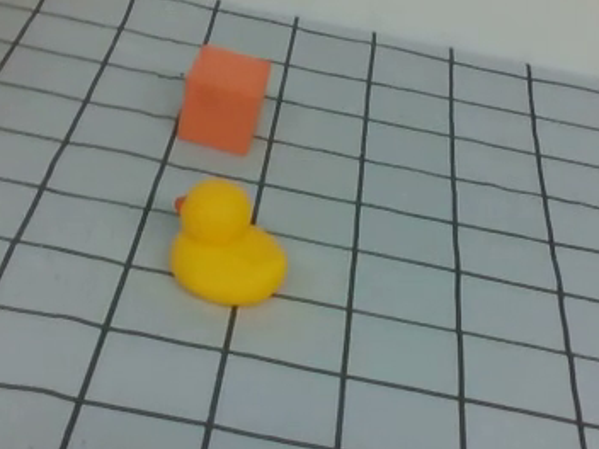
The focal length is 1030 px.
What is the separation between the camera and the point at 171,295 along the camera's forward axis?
0.40 metres

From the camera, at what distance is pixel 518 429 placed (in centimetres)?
37.7

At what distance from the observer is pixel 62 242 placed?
0.41 metres

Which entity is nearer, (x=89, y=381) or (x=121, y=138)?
(x=89, y=381)

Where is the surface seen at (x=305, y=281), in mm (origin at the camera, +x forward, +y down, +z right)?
(416, 23, 2)

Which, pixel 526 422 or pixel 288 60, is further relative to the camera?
pixel 288 60

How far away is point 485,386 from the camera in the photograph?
39.1 cm

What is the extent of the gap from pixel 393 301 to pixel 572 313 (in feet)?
0.26

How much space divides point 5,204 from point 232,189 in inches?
3.72

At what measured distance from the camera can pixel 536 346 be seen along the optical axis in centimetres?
41.4

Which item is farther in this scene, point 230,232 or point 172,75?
point 172,75

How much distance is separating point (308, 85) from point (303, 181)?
0.08 meters

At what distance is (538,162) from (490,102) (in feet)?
0.17

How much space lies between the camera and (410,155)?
1.646ft

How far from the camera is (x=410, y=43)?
0.59 m

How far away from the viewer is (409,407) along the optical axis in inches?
14.74

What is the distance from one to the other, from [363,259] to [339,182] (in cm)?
5.2

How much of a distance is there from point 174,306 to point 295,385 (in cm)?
5.7

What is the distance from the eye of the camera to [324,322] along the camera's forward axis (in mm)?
400

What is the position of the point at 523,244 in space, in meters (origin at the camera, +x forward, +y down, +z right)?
(0.465, 0.009, 0.100)

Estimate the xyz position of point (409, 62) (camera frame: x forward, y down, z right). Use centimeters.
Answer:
(57.2, -8.9, 6.0)
